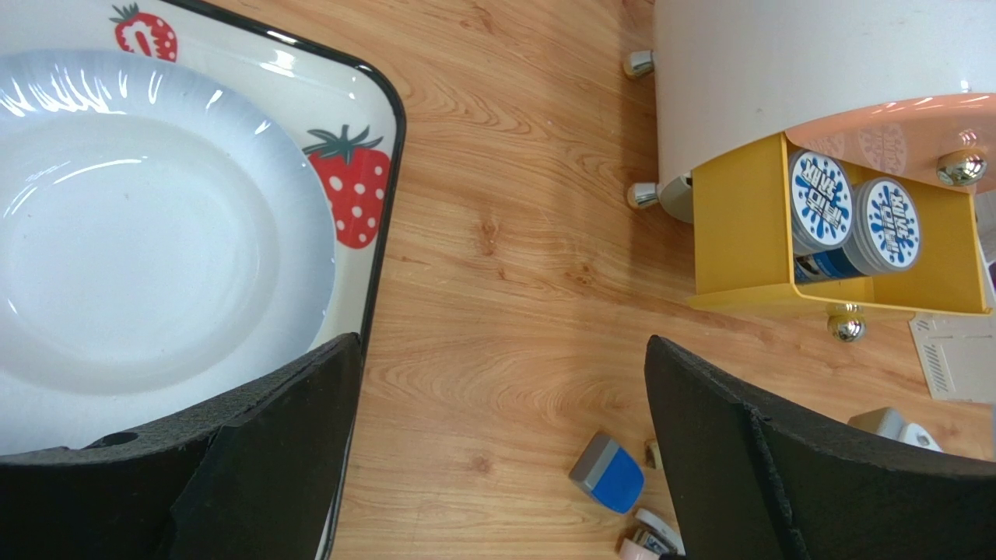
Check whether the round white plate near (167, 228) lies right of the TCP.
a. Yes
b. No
b
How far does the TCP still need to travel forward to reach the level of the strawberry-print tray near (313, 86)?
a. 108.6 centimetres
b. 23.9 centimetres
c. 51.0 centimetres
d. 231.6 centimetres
b
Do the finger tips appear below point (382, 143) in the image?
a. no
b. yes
b
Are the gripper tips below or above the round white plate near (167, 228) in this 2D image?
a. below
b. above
a
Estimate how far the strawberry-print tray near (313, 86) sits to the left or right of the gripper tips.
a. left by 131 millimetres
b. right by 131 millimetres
a
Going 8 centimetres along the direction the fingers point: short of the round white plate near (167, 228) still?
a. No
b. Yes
b
